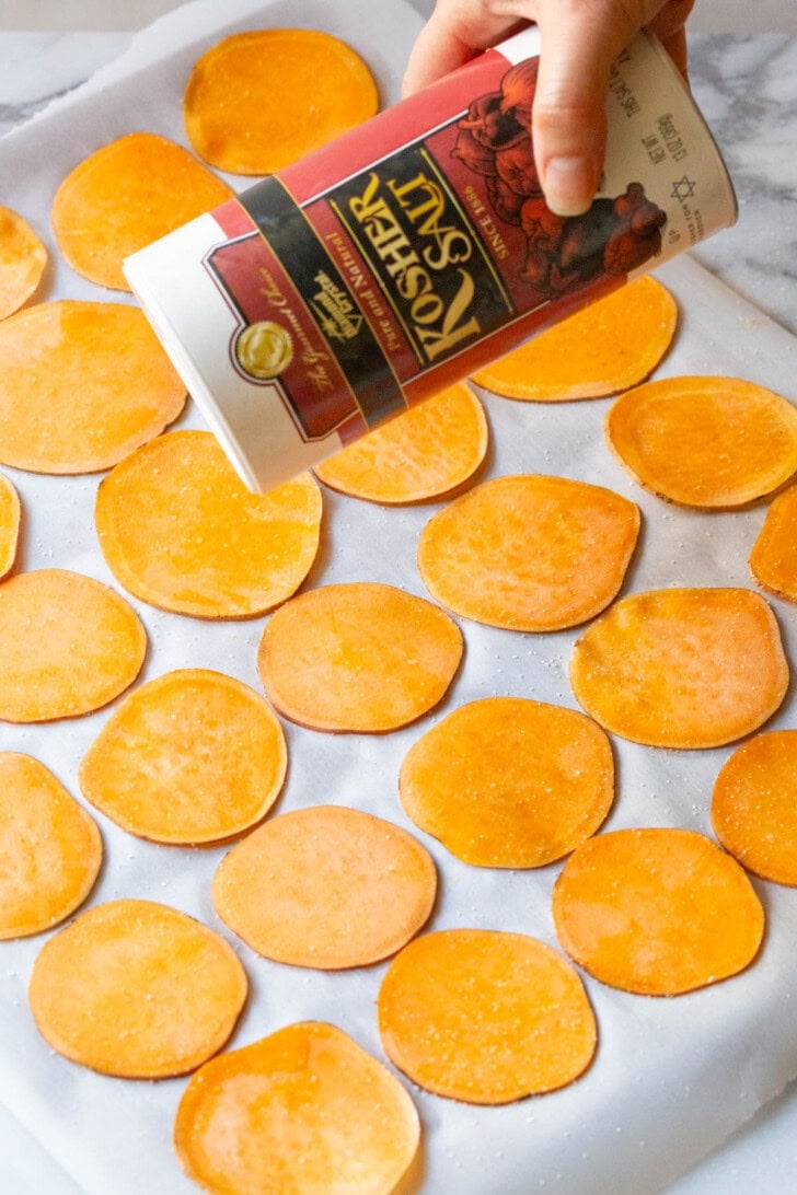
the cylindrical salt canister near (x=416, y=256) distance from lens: 0.499 meters
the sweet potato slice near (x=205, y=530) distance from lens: 0.626 meters
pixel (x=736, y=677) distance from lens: 0.603 meters
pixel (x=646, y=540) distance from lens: 0.627 meters
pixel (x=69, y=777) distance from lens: 0.596 meters
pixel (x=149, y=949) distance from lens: 0.567 meters
